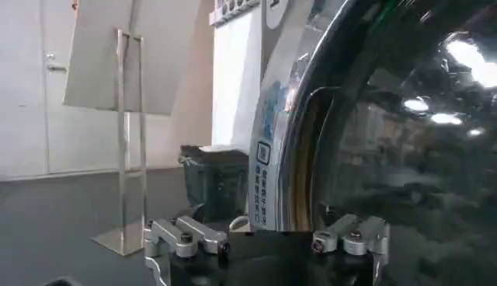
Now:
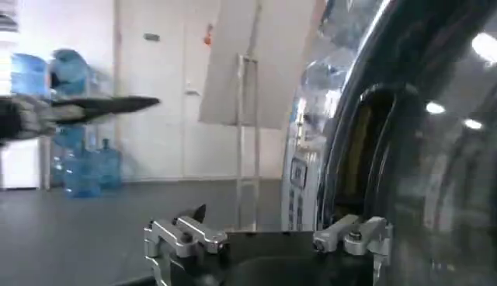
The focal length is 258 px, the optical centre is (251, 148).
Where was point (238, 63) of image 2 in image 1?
[116, 39]
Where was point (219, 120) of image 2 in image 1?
[93, 103]
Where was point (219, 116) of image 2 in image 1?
[93, 98]
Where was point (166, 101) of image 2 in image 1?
[19, 76]
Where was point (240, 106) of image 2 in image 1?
[120, 88]
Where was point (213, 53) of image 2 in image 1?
[82, 22]
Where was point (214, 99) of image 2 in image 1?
[86, 78]
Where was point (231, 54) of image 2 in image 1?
[106, 26]
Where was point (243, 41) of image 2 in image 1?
[122, 14]
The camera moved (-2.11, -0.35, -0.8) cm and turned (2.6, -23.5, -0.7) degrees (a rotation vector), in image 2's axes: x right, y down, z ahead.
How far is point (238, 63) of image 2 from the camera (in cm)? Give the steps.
In image 1: (116, 39)
Lens distortion: small
Corrected for the turn = (116, 39) rotated by (-2.6, 23.5, 0.7) degrees = (235, 63)
Parallax in x = 235 − 238 = -3 px, too small to triangulate
Depth ≈ 127.2 cm
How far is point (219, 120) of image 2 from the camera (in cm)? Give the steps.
In image 1: (93, 103)
Lens distortion: small
Corrected for the turn = (93, 103) rotated by (-2.6, 23.5, 0.7) degrees = (216, 119)
Parallax in x = 216 − 219 = -3 px, too small to triangulate
Depth ≈ 128.4 cm
